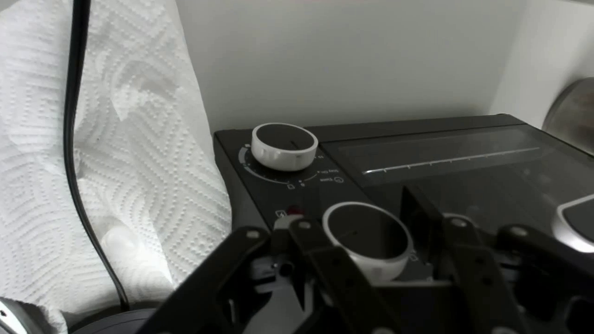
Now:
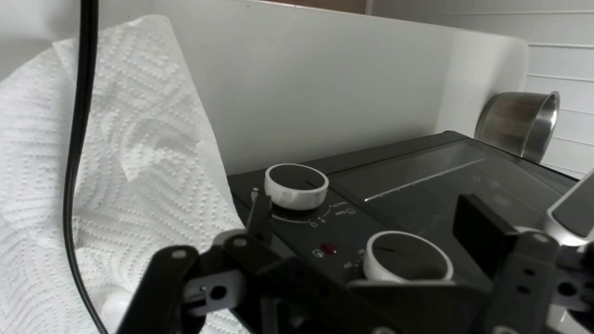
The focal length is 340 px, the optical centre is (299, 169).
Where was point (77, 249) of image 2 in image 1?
[78, 179]
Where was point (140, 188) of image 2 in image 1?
[128, 128]
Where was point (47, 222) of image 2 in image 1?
[52, 151]
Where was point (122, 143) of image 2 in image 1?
[112, 82]
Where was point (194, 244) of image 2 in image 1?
[168, 187]
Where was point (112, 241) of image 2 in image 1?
[107, 176]
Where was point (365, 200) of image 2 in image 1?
[364, 172]
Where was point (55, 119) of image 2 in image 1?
[57, 55]
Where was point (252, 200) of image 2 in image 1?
[238, 155]
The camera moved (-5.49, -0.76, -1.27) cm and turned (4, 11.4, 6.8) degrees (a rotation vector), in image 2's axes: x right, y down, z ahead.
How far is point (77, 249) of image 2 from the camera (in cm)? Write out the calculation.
Same point in image 1: (78, 179)
Lens distortion: small
Without the rotation = (78, 179) rotated by (-4, -11.4, -6.8) degrees = (-32, 242)
Disparity in x = -32 - 77 = -109 px
Pixels from centre = -32 - 299 = -331 px
Depth = (focal length * move right - pixels from centre * move ahead) / disparity = (340 * (-5.49) - (-331) * (-1.27)) / (-109) = (-1866.6 - 420.37) / (-109) = -2286.97 / (-109) = 21.0 cm
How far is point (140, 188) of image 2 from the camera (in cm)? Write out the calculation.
Same point in image 1: (128, 128)
Lens distortion: small
Without the rotation = (128, 128) rotated by (-4, -11.4, -6.8) degrees = (31, 176)
Disparity in x = 31 - 140 = -109 px
Pixels from centre = 31 - 299 = -268 px
Depth = (focal length * move right - pixels from centre * move ahead) / disparity = (340 * (-5.49) - (-268) * (-1.27)) / (-109) = (-1866.6 - 340.36) / (-109) = -2206.96 / (-109) = 20.2 cm
